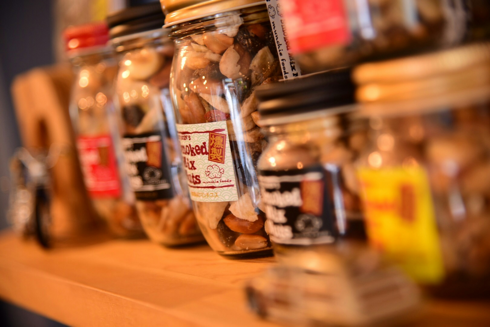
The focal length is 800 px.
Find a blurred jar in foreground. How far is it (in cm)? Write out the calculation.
Location: (150, 124)
Opposite edges: (134, 7), (170, 244)
Apparent size = √((170 − 134)² + (244 − 7)²) = 240 px
Actual size ≈ 15.6 cm
Depth = focal length × actual size / apparent size = 800 × 15.6 / 240 = 52.0 cm
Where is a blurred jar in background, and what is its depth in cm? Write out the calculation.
Location: (99, 127)
Opposite edges: (83, 25), (119, 236)
Apparent size = √((119 − 83)² + (236 − 25)²) = 214 px
Actual size ≈ 15.9 cm
Depth = focal length × actual size / apparent size = 800 × 15.9 / 214 = 59.4 cm
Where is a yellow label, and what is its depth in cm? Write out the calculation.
Location: (403, 220)
Opposite edges: (380, 169), (430, 283)
Apparent size = √((430 − 380)² + (283 − 169)²) = 124 px
Actual size ≈ 5.3 cm
Depth = focal length × actual size / apparent size = 800 × 5.3 / 124 = 34.2 cm
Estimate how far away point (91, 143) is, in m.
0.587
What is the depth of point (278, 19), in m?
0.452
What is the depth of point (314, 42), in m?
0.356
